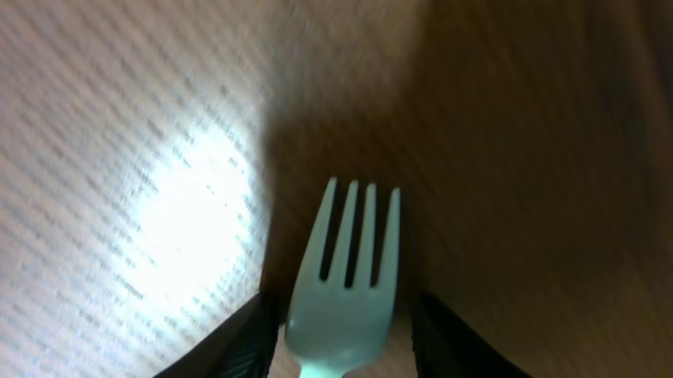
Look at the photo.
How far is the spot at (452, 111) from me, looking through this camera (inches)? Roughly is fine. Approx. 3 inches
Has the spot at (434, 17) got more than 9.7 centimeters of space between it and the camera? No
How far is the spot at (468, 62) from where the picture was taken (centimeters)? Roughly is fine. Approx. 7 centimeters
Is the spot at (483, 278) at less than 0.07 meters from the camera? No
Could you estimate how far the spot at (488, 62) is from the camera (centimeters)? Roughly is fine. Approx. 7 centimeters
